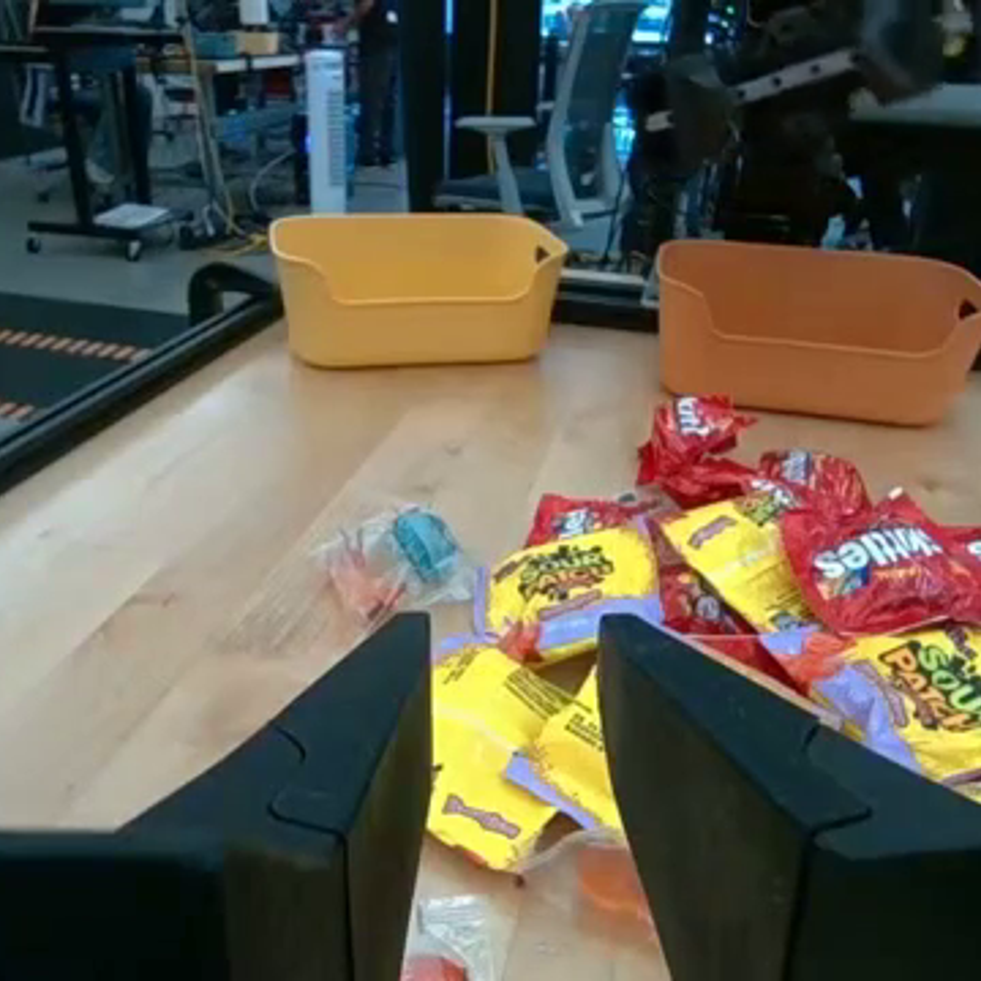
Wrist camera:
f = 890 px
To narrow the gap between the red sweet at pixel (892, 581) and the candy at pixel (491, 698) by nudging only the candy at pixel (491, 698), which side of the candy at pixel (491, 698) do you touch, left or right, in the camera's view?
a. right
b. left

b

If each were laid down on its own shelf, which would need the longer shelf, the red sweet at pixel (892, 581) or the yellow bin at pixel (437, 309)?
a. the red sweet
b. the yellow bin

b

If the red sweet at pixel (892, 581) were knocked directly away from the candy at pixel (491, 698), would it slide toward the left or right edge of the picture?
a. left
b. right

b

